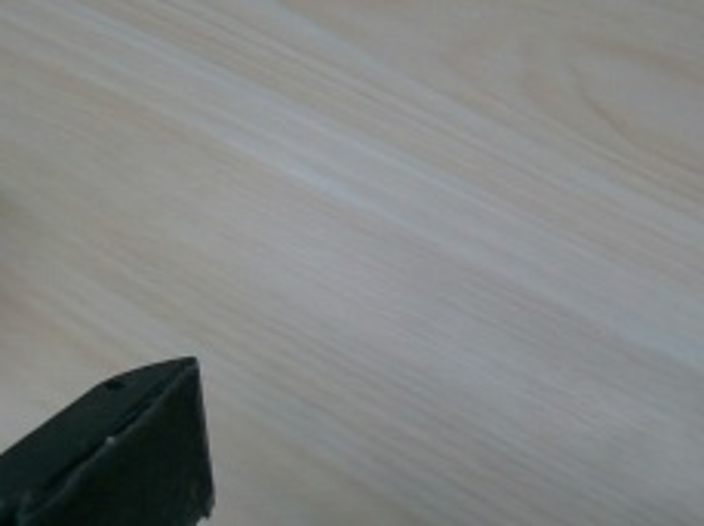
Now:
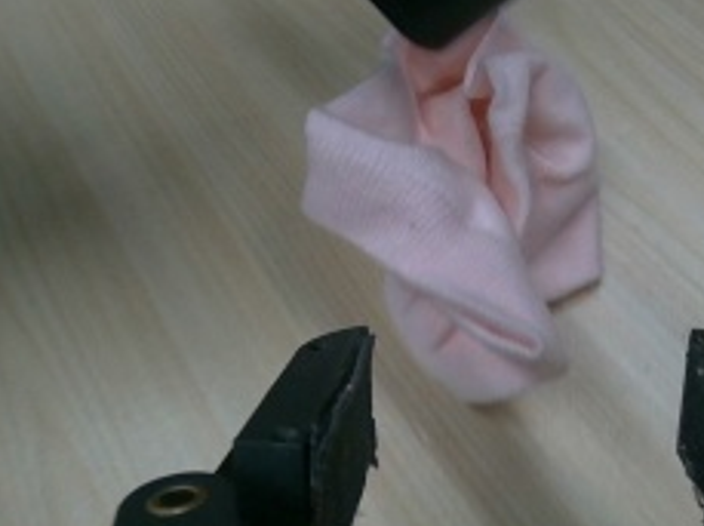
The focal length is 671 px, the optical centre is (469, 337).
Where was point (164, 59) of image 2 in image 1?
out of view
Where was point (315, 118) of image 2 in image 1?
out of view
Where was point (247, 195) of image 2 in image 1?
out of view
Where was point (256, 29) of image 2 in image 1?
out of view
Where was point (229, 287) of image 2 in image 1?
out of view
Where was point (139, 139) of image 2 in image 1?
out of view
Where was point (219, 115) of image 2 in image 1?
out of view
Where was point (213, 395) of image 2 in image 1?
out of view
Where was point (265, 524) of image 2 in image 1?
on the gripper
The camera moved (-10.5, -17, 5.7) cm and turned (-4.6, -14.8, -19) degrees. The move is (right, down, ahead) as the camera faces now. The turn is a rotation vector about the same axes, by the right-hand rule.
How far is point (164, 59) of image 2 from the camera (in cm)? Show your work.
Match in image 1: out of view, so can't triangulate
Depth ≈ 22.4 cm
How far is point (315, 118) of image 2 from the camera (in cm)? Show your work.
Match in image 1: out of view, so can't triangulate
Depth ≈ 13.5 cm
